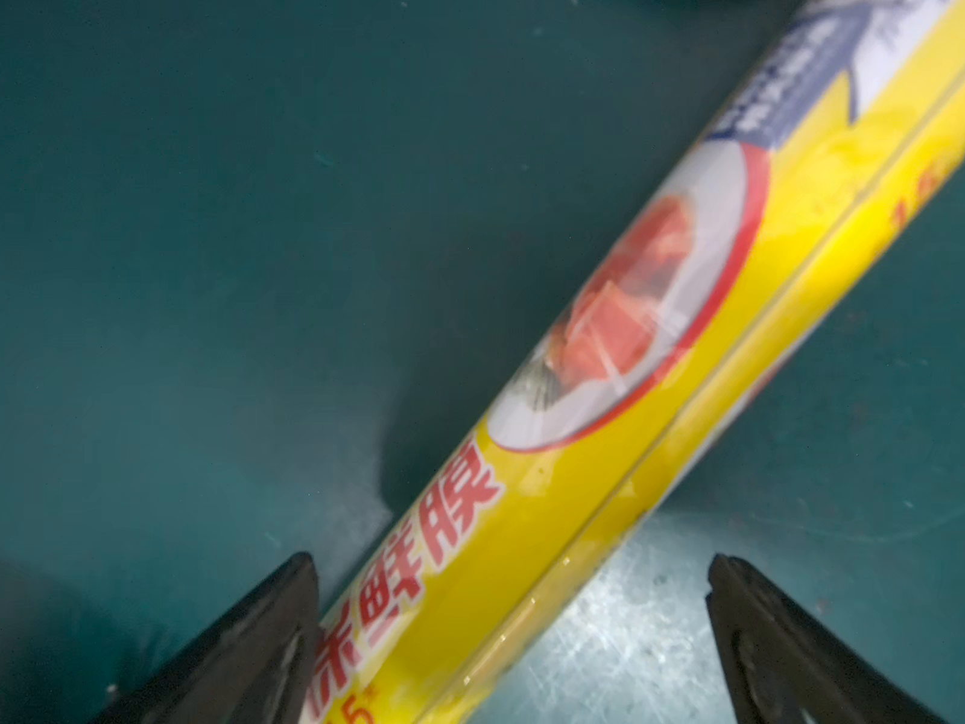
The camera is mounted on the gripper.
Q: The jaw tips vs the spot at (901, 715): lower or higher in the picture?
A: Higher
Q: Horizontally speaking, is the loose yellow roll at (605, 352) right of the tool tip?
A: Yes
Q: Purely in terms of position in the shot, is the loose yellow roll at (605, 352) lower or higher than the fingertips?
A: Higher
